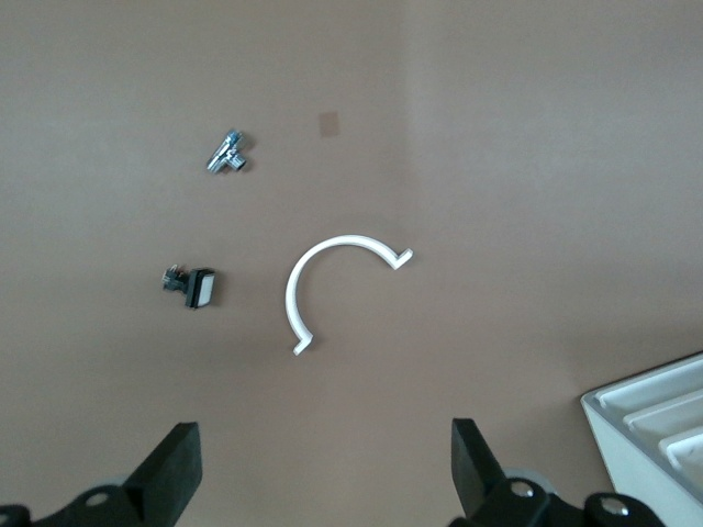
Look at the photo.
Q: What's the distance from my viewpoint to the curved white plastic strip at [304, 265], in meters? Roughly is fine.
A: 0.56 meters
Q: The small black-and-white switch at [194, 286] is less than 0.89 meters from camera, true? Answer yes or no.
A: yes
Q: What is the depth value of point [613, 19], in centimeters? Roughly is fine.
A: 50 centimeters
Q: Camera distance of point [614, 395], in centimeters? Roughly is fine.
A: 55 centimeters
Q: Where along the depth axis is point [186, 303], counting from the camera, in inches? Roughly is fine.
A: 21 inches
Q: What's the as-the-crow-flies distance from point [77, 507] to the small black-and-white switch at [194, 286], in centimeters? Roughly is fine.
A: 46 centimeters
